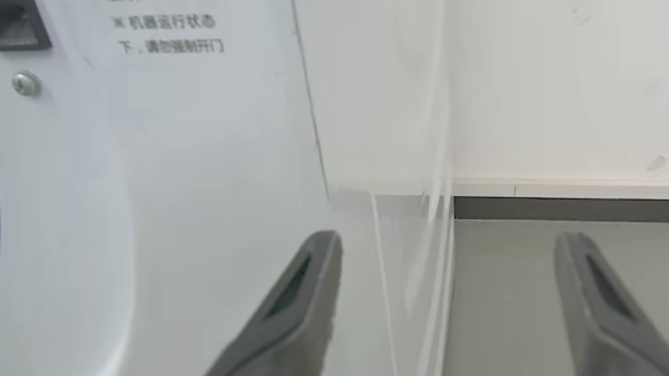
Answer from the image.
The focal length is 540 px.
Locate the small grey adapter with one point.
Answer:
no small grey adapter visible
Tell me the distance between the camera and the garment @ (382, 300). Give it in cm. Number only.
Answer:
not in this picture
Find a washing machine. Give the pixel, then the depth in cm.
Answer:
(180, 156), 18.0 cm
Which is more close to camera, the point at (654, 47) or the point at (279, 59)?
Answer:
point at (279, 59)
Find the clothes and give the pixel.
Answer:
clothes not found
